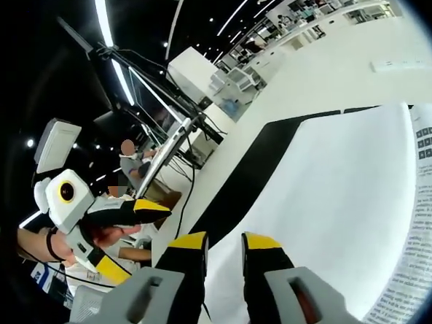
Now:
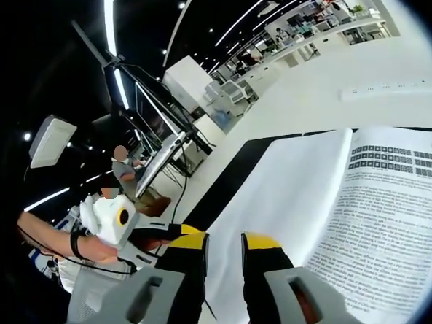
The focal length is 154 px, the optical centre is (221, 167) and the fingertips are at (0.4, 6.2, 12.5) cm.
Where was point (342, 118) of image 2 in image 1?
[382, 93]
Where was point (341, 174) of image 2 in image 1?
[412, 163]
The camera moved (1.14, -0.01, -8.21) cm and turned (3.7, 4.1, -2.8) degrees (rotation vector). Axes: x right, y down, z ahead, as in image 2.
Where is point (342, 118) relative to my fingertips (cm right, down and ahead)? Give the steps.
In image 1: (382, 93)
Lens distortion: too large to triangulate
Estimated depth ≈ 19.9 cm
Right of the camera ≈ 21.3 cm
Down from the camera ≈ -8.6 cm
From the fingertips = (right, down, depth) - fingertips = (21.3, -8.6, 19.9) - (0.4, 6.2, 12.5) = (20.9, -14.8, 7.4) cm
Between the fingers? no
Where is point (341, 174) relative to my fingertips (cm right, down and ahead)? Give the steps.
In image 1: (412, 163)
Lens distortion: too large to triangulate
Estimated depth ≈ 13.8 cm
Right of the camera ≈ 13.7 cm
Down from the camera ≈ 0.8 cm
From the fingertips = (right, down, depth) - fingertips = (13.7, 0.8, 13.8) - (0.4, 6.2, 12.5) = (13.3, -5.4, 1.3) cm
Between the fingers? no
